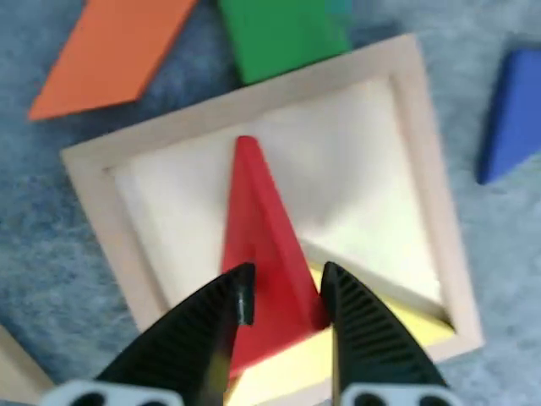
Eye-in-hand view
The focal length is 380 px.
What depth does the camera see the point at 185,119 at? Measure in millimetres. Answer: 124 mm
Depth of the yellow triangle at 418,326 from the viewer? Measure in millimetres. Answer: 145 mm
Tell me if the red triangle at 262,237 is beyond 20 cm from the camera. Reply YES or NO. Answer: NO
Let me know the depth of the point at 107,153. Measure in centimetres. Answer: 12.3 cm
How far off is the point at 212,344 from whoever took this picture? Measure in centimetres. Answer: 8.8 cm
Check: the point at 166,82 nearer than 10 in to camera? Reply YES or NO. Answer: YES
